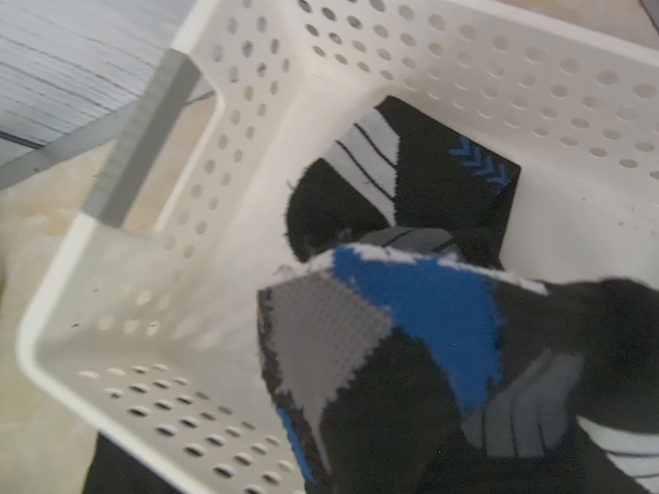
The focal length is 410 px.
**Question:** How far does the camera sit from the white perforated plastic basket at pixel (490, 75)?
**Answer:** About 187 mm from the camera.

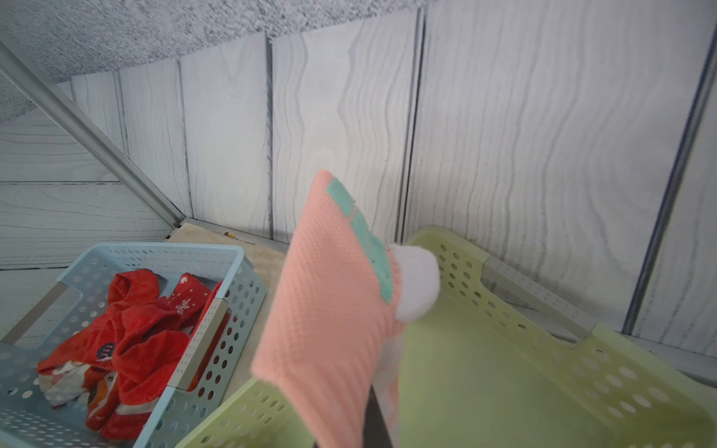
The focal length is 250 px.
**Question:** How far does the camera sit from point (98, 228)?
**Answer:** About 445 mm from the camera.

